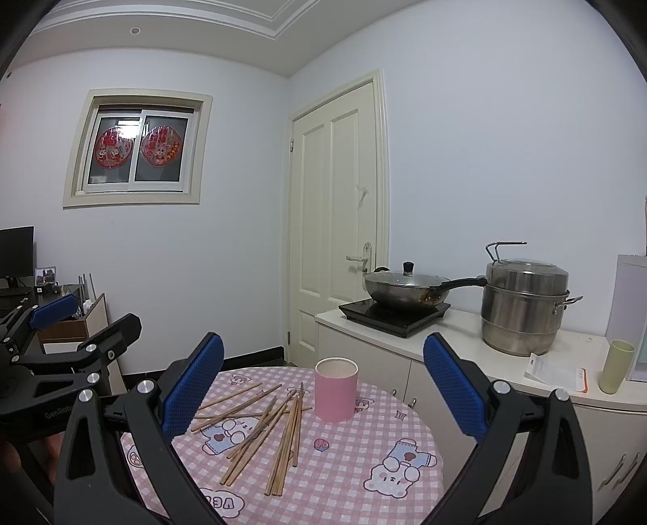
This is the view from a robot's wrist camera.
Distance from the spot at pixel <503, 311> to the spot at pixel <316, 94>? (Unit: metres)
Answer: Straight line: 1.841 metres.
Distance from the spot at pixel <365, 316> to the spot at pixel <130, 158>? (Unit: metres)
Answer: Straight line: 1.799 metres.
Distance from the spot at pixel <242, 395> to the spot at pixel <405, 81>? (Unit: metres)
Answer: Straight line: 1.509 metres.
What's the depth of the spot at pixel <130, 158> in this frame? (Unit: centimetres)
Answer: The camera is 125.3 centimetres from the spot at pixel <130, 158>.
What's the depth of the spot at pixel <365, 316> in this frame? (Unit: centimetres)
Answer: It's about 77.1 centimetres away.
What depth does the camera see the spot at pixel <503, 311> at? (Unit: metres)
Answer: Roughly 0.526 metres.
